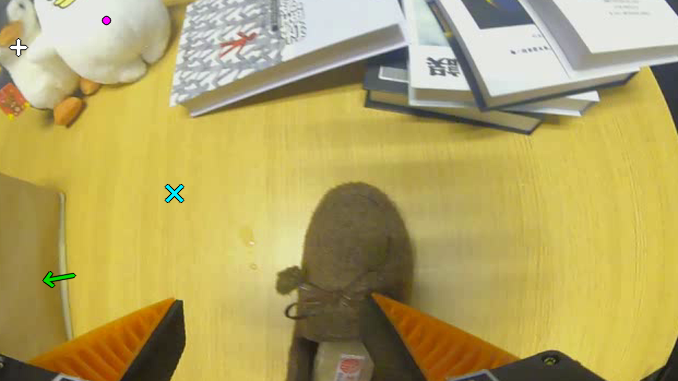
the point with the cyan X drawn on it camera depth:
13.3 in
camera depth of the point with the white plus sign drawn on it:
10.3 in
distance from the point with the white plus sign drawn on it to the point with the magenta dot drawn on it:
5.0 in
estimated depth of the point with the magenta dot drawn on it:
11.4 in
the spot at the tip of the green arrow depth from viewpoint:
11.7 in
